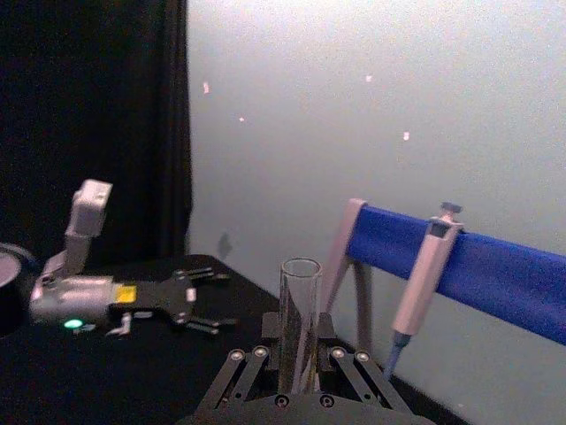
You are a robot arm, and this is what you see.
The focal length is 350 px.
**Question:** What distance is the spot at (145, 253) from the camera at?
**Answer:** 1.071 metres.

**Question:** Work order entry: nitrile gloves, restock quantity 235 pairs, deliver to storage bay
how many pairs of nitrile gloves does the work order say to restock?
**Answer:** The work order says to restock 235 pairs.

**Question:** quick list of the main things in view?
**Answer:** robot arm, clear tube, pipette, blue rack, black curtain

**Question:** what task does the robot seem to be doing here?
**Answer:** holding or moving a clear tube

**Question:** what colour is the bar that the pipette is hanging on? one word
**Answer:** Blue

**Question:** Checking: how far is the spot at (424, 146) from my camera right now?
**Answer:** 0.484 metres.

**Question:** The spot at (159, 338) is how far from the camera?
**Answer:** 0.573 metres.

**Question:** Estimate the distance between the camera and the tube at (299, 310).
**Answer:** 0.137 metres.

